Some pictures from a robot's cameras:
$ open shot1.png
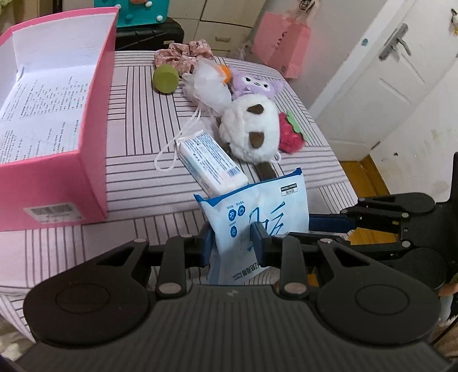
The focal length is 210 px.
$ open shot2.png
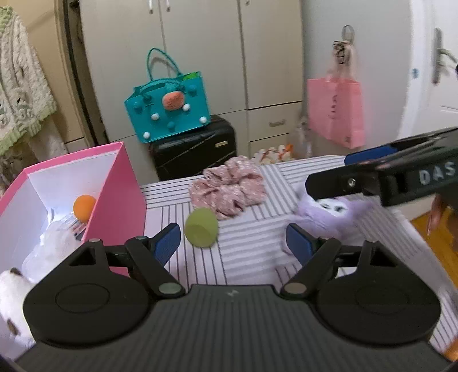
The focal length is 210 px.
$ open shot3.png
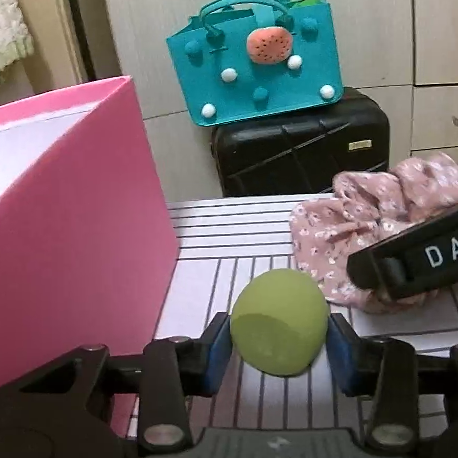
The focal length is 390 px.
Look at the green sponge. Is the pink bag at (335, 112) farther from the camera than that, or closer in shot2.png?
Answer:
farther
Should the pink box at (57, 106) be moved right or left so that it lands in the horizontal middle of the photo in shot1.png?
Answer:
right
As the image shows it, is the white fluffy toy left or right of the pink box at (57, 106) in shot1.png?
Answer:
right
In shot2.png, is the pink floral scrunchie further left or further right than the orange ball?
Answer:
right
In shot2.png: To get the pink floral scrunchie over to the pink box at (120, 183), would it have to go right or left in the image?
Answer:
left
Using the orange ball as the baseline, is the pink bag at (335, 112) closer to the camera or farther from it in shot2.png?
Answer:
farther
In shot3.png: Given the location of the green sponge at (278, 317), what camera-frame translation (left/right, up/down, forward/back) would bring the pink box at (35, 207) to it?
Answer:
0.071 m to the right; 0.038 m down; 0.039 m forward
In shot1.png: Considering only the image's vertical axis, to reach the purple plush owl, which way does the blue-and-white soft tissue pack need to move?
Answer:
up
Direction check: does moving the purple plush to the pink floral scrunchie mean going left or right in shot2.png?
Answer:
left
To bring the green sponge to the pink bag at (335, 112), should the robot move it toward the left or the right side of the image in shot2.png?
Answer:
right
